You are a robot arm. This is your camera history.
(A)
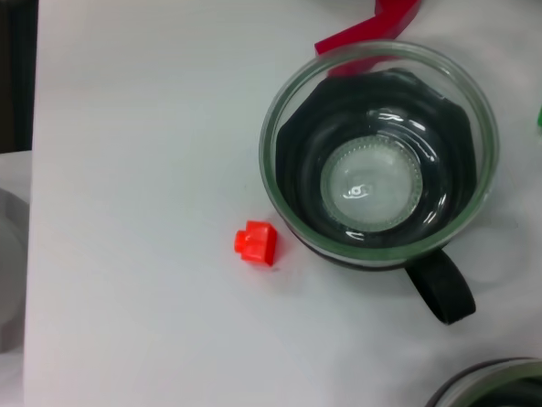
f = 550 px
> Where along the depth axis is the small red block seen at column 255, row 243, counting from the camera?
217 mm.
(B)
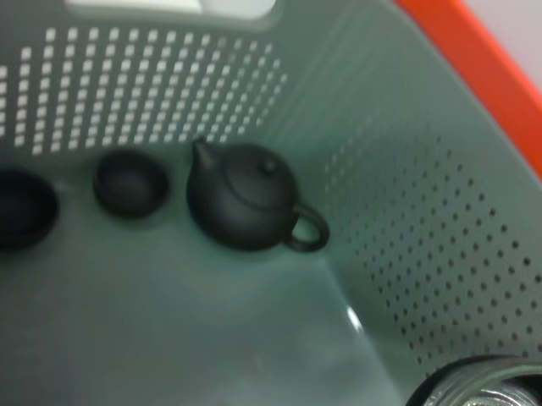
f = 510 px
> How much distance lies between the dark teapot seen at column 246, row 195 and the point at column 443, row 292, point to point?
134 mm.
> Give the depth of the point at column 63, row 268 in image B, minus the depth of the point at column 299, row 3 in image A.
51 mm.
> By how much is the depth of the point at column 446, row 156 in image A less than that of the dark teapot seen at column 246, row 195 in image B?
128 mm.
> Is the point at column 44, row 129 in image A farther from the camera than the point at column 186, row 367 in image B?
Nope.
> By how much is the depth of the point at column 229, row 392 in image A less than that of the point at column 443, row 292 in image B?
91 mm.
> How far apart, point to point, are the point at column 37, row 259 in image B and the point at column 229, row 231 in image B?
113 mm.
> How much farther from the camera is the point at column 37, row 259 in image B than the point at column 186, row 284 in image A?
69 mm.
